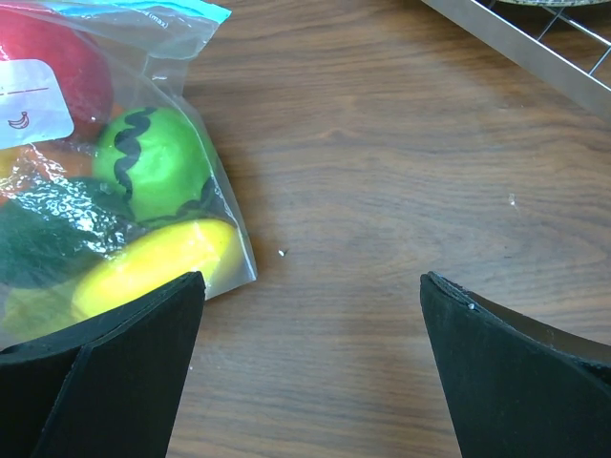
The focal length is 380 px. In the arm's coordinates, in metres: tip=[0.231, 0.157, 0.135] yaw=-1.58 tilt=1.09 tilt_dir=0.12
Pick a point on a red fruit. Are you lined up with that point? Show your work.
Red fruit: at (69, 52)
Where the gripper would land if lowered straight down: (351, 292)
Gap right in the image ≈ -0.133 m
Gap up in the image ≈ 0.124 m
Image right, in the arm's axes = (cos(yaw), sin(yaw)) = (cos(-1.58), sin(-1.58)) = (-0.009, -1.000)
Image up, in the arm's axes = (-sin(yaw), cos(yaw)) = (1.000, -0.009)
Move = gap right × image right + gap up × image up = -0.133 × (-0.009, -1.000) + 0.124 × (1.000, -0.009) = (0.125, 0.132) m
New position = tip + move = (0.231, 0.157) + (0.125, 0.132) = (0.356, 0.289) m
Length of the move = √(0.125² + 0.132²) = 0.182 m
Lined up (within 0.02 m)? 0.182 ≥ 0.02, so no
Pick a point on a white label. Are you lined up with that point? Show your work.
White label: at (34, 114)
Where the gripper would land if lowered straight down: (351, 292)
Gap right in the image ≈ -0.143 m
Gap up in the image ≈ 0.086 m
Image right, in the arm's axes = (cos(yaw), sin(yaw)) = (cos(-1.58), sin(-1.58)) = (-0.009, -1.000)
Image up, in the arm's axes = (-sin(yaw), cos(yaw)) = (1.000, -0.009)
Move = gap right × image right + gap up × image up = -0.143 × (-0.009, -1.000) + 0.086 × (1.000, -0.009) = (0.087, 0.142) m
New position = tip + move = (0.231, 0.157) + (0.087, 0.142) = (0.318, 0.299) m
Length of the move = √(0.087² + 0.142²) = 0.167 m
Lined up (within 0.02 m)? 0.167 ≥ 0.02, so no
